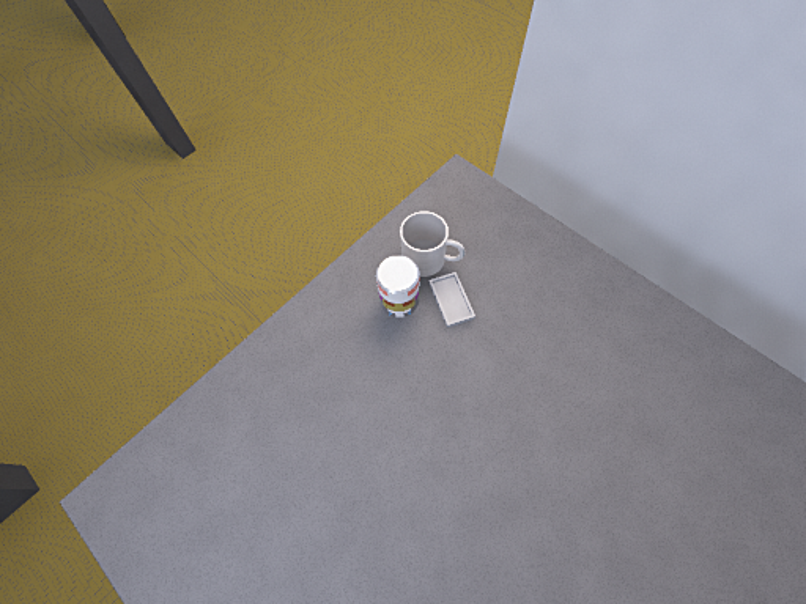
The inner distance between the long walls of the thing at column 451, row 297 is 4.6 centimeters.
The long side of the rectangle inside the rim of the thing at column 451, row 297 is 9.0 centimeters.
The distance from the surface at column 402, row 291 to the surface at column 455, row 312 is 14.2 centimeters.
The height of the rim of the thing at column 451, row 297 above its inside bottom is 0.9 centimeters.
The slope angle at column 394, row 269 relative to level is 0 deg.
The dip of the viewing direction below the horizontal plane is 65 deg.
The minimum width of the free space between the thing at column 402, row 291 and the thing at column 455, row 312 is 2.9 centimeters.
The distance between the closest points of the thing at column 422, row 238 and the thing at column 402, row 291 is 2.5 centimeters.
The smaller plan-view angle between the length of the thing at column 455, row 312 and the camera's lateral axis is 72 deg.
